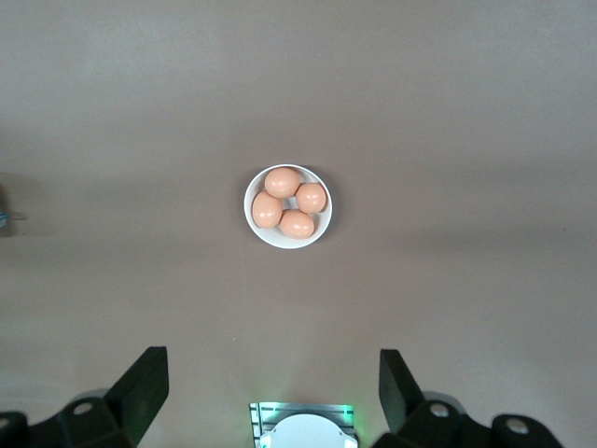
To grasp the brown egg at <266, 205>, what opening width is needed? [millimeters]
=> approximately 41 mm
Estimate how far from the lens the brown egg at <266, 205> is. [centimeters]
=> approximately 49.2 cm
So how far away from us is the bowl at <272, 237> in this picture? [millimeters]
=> approximately 516 mm
